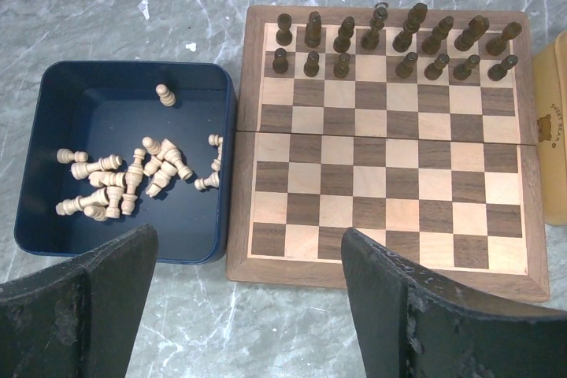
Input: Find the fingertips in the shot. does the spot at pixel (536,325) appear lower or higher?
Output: Lower
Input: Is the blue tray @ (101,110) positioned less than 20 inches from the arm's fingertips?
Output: Yes
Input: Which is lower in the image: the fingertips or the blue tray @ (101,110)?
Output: The fingertips
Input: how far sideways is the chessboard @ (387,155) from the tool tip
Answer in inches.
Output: 4.9 right
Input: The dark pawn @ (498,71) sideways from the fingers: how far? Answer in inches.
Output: 9.1 right
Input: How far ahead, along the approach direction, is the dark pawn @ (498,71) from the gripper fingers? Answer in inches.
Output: 8.5
